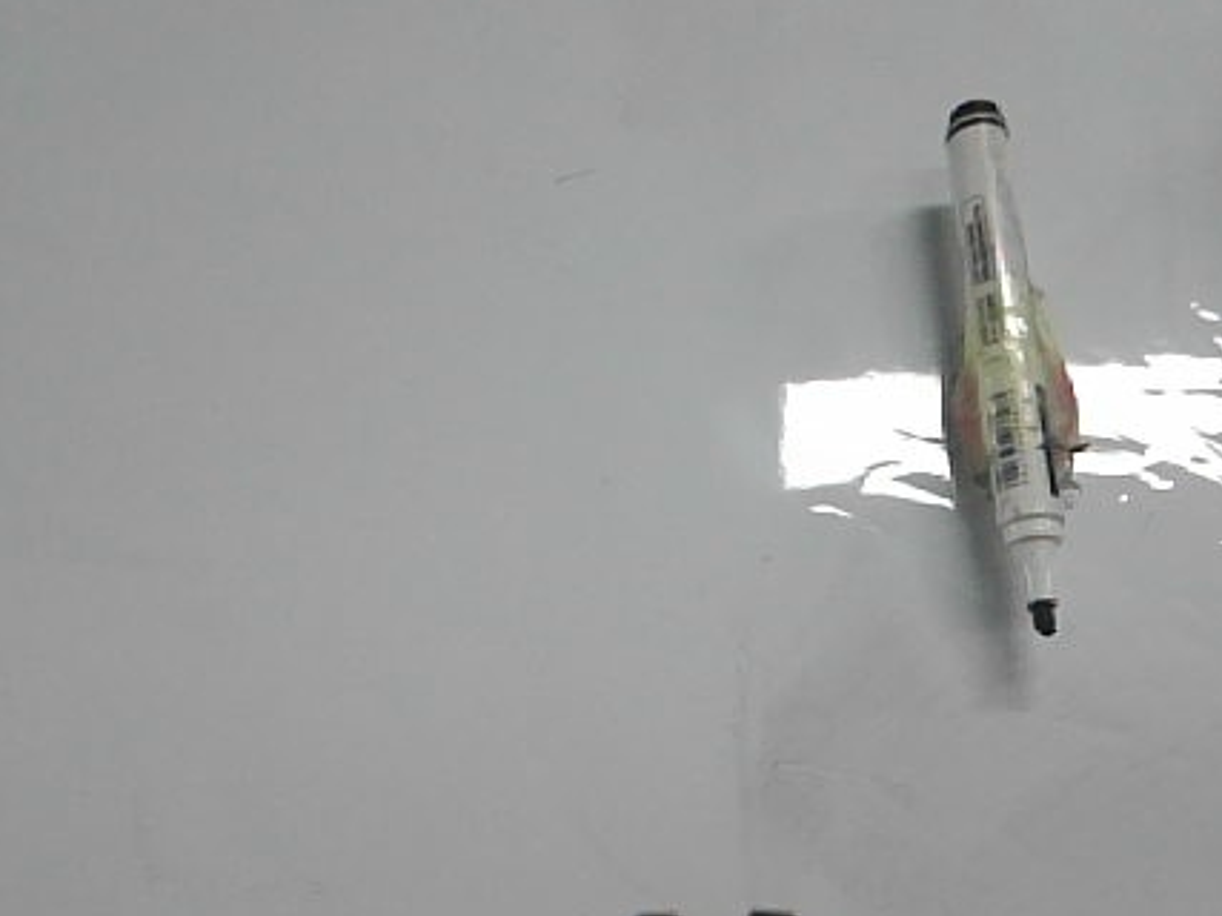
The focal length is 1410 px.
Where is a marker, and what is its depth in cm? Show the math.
Pixel: (1011, 393)
Opposite edges: (958, 368), (1061, 366)
Apparent span = √((1061 − 958)² + (368 − 366)²) = 103 px
Actual span ≈ 2.4 cm
Depth = focal length × actual span ÷ apparent span = 1410 × 2.4 ÷ 103 = 32.9 cm
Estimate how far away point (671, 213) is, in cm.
36.7
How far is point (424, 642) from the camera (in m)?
0.322
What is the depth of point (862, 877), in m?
0.304
